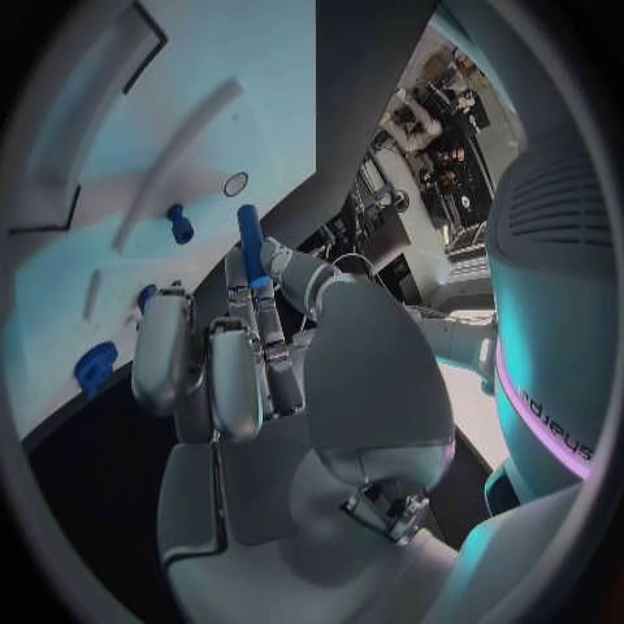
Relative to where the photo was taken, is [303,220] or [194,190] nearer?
[194,190]

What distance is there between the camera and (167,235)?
103 mm

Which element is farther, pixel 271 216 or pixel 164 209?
pixel 271 216

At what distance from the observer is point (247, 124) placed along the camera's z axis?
81 mm

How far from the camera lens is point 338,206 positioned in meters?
0.502

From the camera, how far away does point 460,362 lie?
0.313 meters

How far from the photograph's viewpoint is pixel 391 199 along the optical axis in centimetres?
131.7

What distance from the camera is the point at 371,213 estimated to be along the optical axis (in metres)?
1.397

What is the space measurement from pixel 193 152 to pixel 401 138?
9.295 feet

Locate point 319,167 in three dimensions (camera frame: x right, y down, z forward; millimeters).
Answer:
(16, -154, 202)

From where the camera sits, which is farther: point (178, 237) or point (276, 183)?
point (276, 183)

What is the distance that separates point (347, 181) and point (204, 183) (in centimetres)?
33.7

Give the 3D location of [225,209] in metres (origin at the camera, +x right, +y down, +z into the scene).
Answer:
(-0.075, -0.075, 0.140)

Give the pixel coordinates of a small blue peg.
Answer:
(248,241)

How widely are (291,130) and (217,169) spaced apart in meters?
0.065

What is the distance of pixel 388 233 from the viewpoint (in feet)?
4.510

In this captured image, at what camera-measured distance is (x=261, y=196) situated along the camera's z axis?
0.557ft

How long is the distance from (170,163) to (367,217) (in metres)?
1.592
